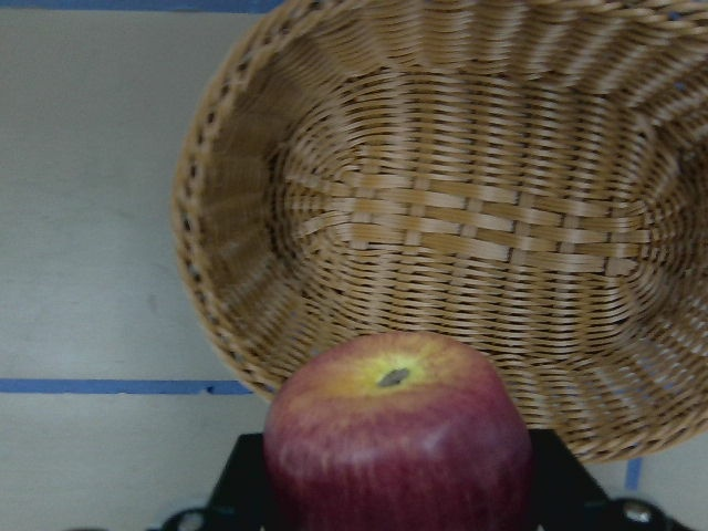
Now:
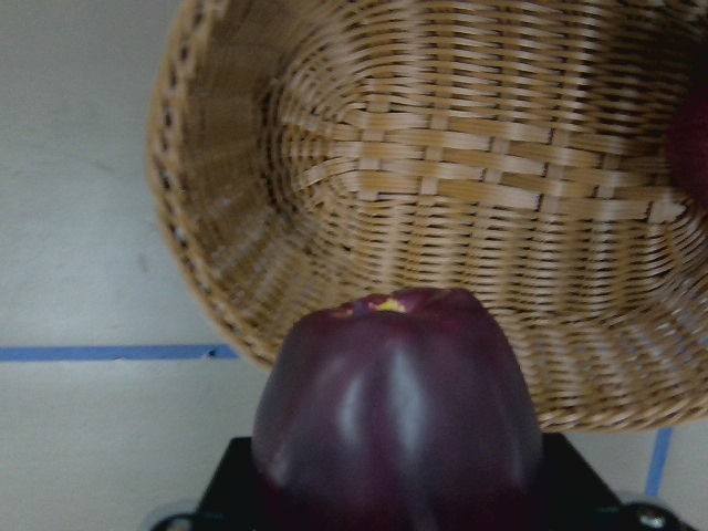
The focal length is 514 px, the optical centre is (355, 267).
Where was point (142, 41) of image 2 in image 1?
[168, 108]
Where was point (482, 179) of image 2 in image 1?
[459, 233]
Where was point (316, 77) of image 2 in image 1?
[318, 143]
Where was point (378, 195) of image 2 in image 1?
[368, 244]
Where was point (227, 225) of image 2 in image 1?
[235, 265]
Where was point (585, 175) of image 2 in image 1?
[549, 232]
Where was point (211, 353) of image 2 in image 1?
[209, 389]
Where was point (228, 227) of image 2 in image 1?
[236, 267]
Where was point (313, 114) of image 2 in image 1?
[314, 173]
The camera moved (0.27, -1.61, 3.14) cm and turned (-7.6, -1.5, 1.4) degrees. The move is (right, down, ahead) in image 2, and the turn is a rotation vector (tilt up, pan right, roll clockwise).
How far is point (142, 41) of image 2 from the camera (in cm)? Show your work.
Same point in image 1: (168, 108)
Lens distortion: small
With the camera's turn undone = (168, 108) rotated by (7.6, 1.5, -1.4) degrees = (169, 36)
Shift in x = 169 − 142 = 27 px
Pixels from centre = 169 − 355 = -186 px
Depth = (focal length × move right − pixels from centre × move ahead) ÷ shift = (514 × 0.27 − (-186) × 3.14) ÷ 27 = (138.78 − (-584.04)) ÷ 27 = 722.82 ÷ 27 = 26.8 cm
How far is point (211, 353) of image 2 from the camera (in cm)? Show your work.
Same point in image 1: (209, 389)
Lens distortion: small
With the camera's turn undone = (209, 389) rotated by (7.6, 1.5, -1.4) degrees = (229, 321)
Shift in y = 321 − 353 = -32 px
Pixels from centre = 321 − 267 = 54 px
Depth = (focal length × move down − pixels from centre × move ahead) ÷ shift = (514 × (-1.61) − 54 × 3.14) ÷ (-32) = (-827.54 − 169.56) ÷ (-32) = -997.1 ÷ (-32) = 31.2 cm
